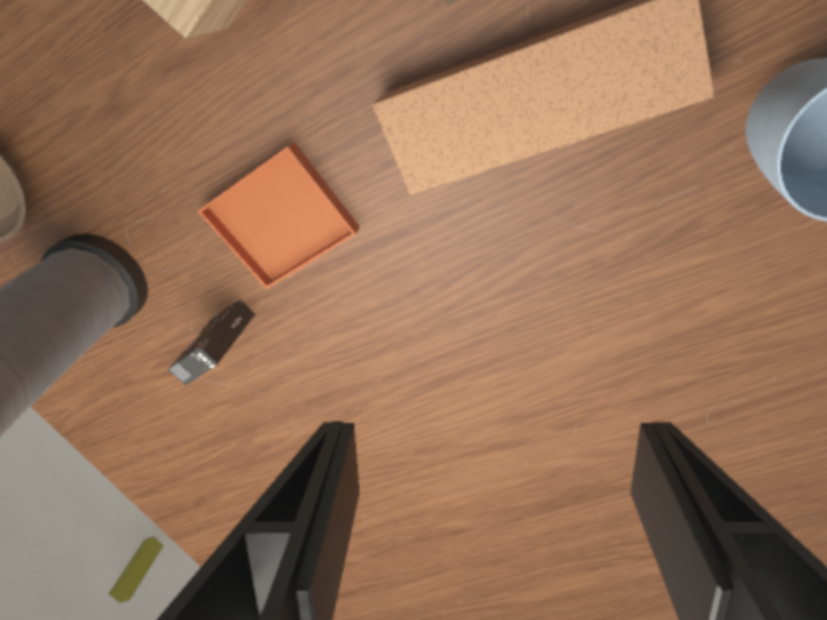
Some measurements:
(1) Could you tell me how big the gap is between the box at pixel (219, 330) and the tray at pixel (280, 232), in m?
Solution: 0.04
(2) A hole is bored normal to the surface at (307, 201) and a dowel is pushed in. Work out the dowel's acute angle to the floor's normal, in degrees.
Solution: 0
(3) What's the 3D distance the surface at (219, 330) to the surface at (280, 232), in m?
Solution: 0.10
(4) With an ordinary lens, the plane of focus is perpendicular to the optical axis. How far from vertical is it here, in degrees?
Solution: 57
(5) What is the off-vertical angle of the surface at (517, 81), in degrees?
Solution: 90
